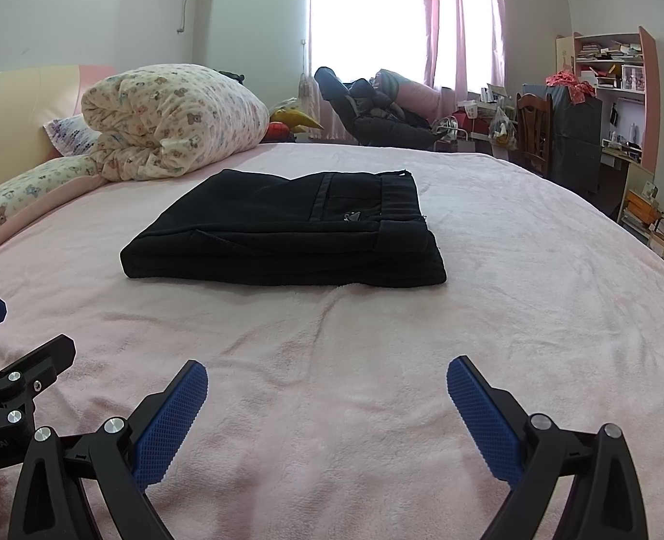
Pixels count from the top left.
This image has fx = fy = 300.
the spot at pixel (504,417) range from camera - 7 centimeters.
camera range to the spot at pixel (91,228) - 39 centimeters.
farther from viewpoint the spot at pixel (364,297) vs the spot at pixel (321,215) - The spot at pixel (321,215).
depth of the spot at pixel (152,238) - 25 centimeters.
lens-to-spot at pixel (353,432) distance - 13 centimeters.
